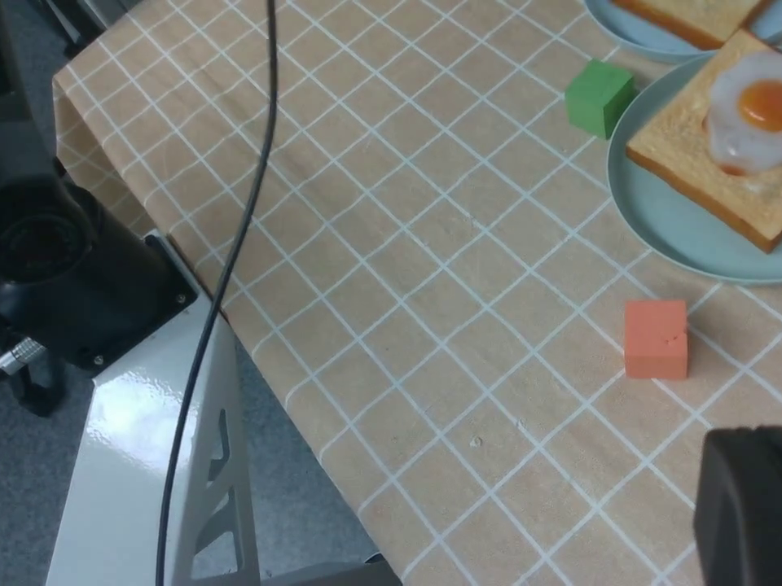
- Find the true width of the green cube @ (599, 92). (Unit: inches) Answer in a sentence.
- A grasp on the green cube @ (599, 92) requires a jaw opening of about 1.6 inches.
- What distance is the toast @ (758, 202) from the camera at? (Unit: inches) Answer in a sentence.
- The camera is separated from the toast @ (758, 202) by 18.1 inches.
